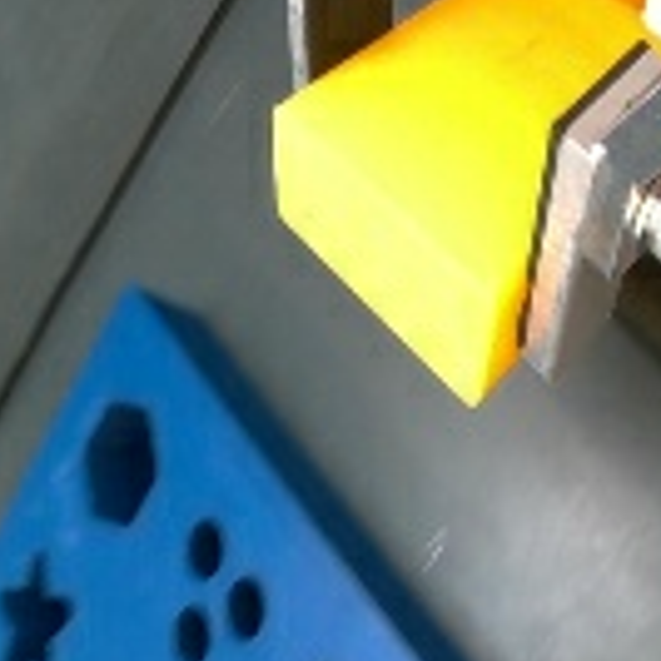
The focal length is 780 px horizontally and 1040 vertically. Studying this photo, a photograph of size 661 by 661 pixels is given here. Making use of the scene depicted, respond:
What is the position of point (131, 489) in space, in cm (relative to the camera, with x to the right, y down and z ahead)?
(-9.3, 5.7, 37.5)

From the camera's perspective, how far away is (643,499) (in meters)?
0.289

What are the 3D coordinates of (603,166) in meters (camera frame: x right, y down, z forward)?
(0.037, -0.017, 0.103)

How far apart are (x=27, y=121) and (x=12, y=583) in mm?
176

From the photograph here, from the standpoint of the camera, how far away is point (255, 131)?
0.403 meters

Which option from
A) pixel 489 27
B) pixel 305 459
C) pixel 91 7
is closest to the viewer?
pixel 489 27

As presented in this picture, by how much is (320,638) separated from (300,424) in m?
0.094

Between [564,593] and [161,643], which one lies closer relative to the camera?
[564,593]

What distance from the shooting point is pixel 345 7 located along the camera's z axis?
154mm

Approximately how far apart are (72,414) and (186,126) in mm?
133

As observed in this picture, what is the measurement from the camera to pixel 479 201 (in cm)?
13.5

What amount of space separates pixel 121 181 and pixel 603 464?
282mm

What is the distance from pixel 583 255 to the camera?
4.45 inches

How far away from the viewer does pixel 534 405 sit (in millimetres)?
314

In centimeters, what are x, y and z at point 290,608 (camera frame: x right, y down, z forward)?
(-1.5, 7.9, 29.5)

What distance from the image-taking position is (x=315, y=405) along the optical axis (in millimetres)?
362

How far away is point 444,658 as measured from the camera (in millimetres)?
292

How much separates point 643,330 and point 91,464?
0.242 m

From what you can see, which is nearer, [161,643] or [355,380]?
[161,643]

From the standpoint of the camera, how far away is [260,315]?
38.4 cm

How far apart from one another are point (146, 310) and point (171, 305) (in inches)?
1.06

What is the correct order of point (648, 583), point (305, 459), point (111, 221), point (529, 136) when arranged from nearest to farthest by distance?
point (529, 136), point (648, 583), point (305, 459), point (111, 221)

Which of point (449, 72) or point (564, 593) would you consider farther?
point (564, 593)
